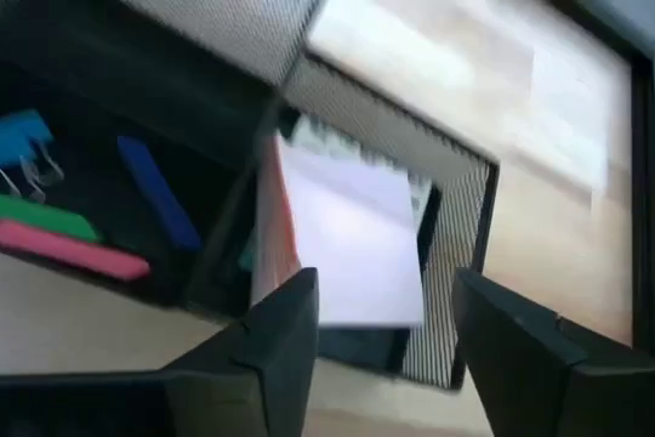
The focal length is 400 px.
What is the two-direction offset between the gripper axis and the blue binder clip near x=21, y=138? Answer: left by 0.132 m; up by 0.032 m
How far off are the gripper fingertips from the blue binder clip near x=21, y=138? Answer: around 0.144 m
